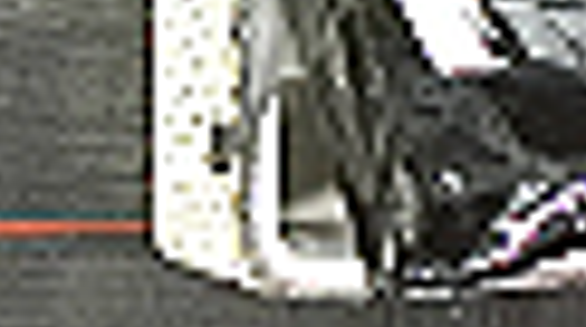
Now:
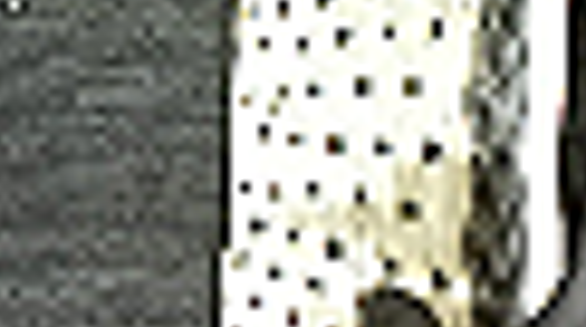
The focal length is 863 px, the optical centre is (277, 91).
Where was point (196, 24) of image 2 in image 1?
[128, 14]
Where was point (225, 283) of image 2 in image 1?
[154, 157]
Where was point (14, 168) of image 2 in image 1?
[35, 95]
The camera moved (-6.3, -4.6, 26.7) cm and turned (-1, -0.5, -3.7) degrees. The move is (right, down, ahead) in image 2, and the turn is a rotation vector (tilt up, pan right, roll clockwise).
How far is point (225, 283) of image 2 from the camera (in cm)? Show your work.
In image 1: (154, 157)
Lens distortion: small
With the camera's turn undone = (154, 157) rotated by (1, 0.5, 3.7) degrees = (158, 134)
Parallax in y = 134 − 283 = -149 px
Pixels from centre = 134 − 91 = 43 px
Depth = (focal length × move down − pixels from centre × move ahead) / parallax = (863 × (-4.6) − 43 × 26.7) / (-149) = (-3969.8 − 1148.1) / (-149) = -5117.9 / (-149) = 34.3 cm
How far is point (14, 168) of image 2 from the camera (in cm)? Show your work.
In image 1: (35, 95)
Lens distortion: small
With the camera's turn undone = (35, 95) rotated by (1, 0.5, 3.7) degrees = (44, 65)
Parallax in y = 65 − 168 = -103 px
Pixels from centre = 65 − 91 = -26 px
Depth = (focal length × move down − pixels from centre × move ahead) / parallax = (863 × (-4.6) − (-26) × 26.7) / (-103) = (-3969.8 − (-694.2)) / (-103) = -3275.6 / (-103) = 31.8 cm
